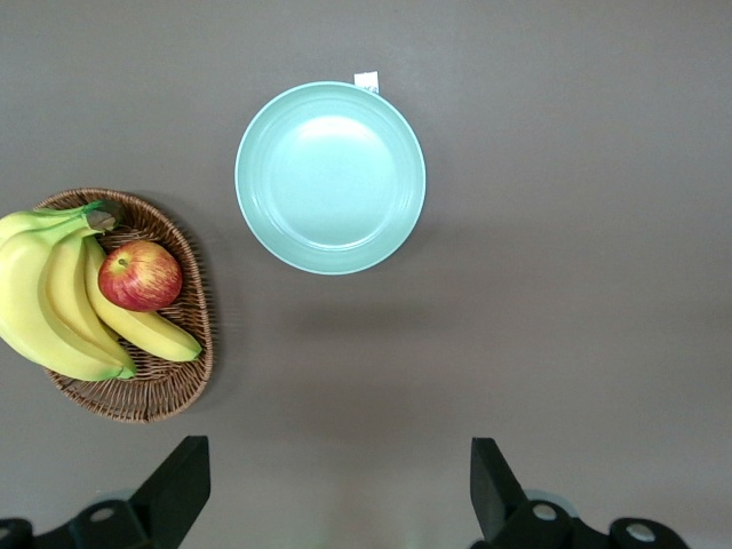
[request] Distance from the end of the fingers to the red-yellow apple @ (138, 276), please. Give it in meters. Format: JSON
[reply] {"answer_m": 0.365}
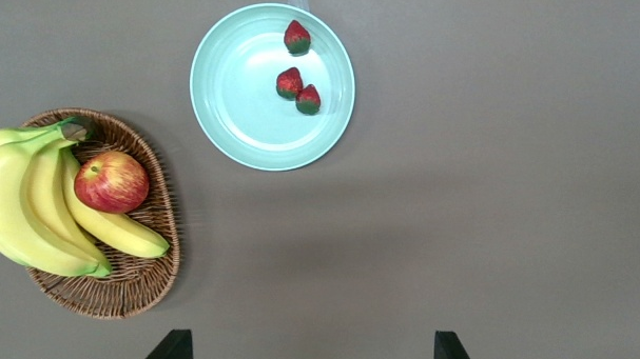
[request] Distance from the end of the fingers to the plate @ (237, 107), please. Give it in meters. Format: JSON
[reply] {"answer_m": 0.403}
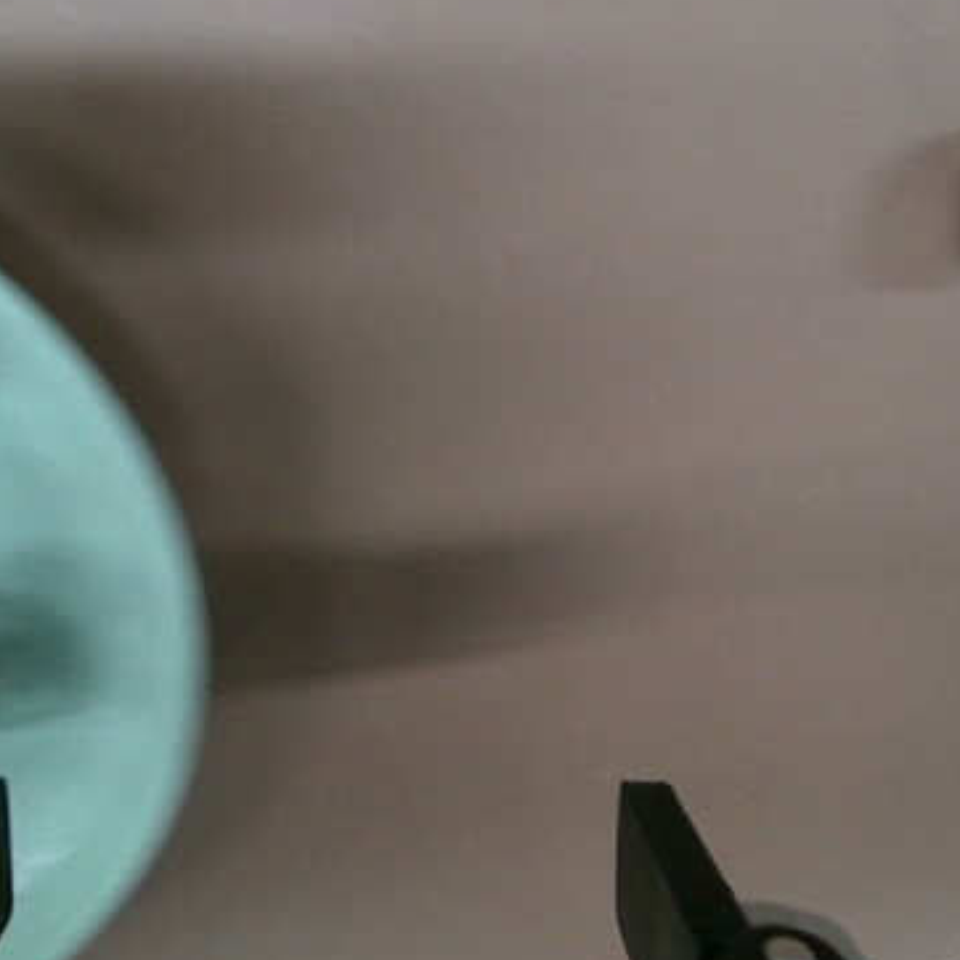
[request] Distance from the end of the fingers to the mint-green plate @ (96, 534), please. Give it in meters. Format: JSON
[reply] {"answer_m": 0.064}
